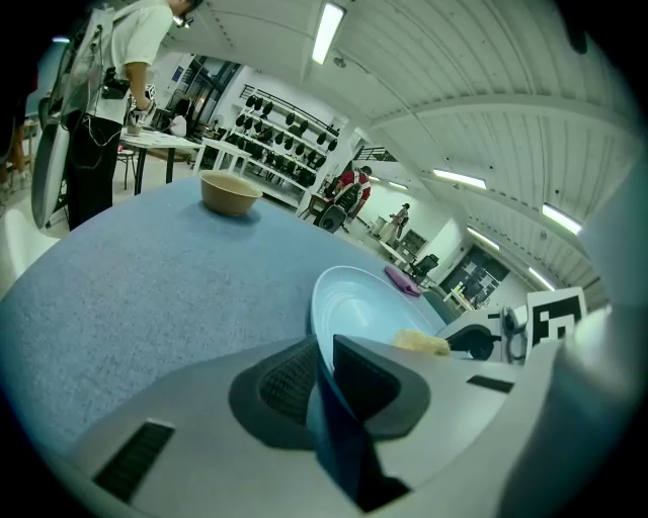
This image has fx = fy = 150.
1. How far are the plate at (x=348, y=303) and pixel (x=394, y=171) from each other?
Options: 3.4 meters | 10.2 meters | 5.9 meters
5.9 meters
2. Please identify which of pixel (x=249, y=128) and the plate at (x=348, y=303) is nearest the camera.
Options: pixel (x=249, y=128) | the plate at (x=348, y=303)
the plate at (x=348, y=303)
3. Pixel (x=231, y=171) vs pixel (x=330, y=136), which is nearer the lens?
Options: pixel (x=231, y=171) | pixel (x=330, y=136)
pixel (x=231, y=171)
4. If I'm looking through this camera, how far away is pixel (x=292, y=177)?
Options: 2.9 meters | 1.8 meters
2.9 meters
5. Between pixel (x=419, y=196) and pixel (x=340, y=160), what's the distance?
Options: 5.9 meters | 2.8 meters
2.8 meters
6. depth from camera for pixel (x=340, y=160)
Options: 2.2 meters | 21.6 meters | 10.0 meters | 4.7 meters
4.7 meters
